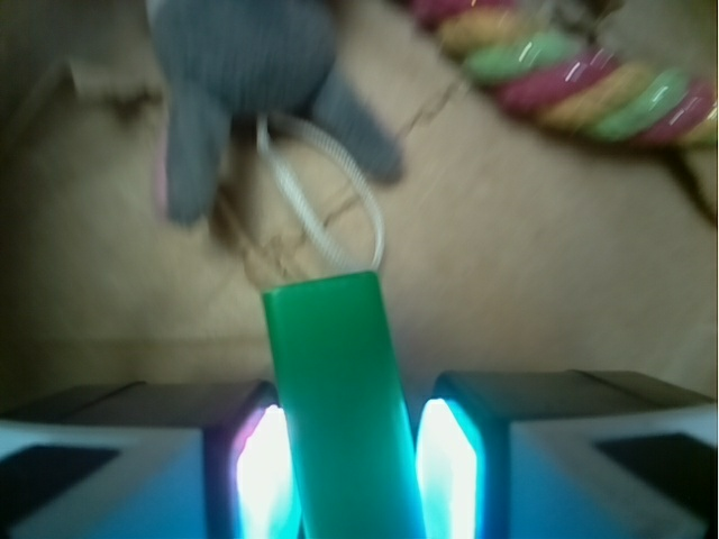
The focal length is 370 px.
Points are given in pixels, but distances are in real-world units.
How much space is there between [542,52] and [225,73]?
0.071 m

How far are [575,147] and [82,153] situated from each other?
12.3 centimetres

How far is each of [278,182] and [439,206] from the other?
40 millimetres

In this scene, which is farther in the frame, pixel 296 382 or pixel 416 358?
pixel 416 358

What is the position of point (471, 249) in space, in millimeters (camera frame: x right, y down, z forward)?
(32, -6, 92)

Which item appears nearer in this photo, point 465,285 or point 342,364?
point 342,364

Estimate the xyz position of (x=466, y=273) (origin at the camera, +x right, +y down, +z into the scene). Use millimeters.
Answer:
(31, 0, 92)

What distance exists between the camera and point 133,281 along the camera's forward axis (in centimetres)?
8.4

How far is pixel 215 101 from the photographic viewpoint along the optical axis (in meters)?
0.069

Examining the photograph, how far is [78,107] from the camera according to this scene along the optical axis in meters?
0.082

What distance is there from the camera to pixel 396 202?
9.1cm

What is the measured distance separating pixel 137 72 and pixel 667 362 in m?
0.153

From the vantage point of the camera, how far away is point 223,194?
0.284ft

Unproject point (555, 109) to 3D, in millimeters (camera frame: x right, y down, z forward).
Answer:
(51, -40, 85)

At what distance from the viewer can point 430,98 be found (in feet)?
0.305

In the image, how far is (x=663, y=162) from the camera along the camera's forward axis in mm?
96

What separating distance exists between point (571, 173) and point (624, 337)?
0.149ft

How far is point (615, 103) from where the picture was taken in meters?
0.080

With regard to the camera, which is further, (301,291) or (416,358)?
(416,358)

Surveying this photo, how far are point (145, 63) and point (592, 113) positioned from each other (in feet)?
0.344

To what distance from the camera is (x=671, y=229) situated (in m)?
0.095
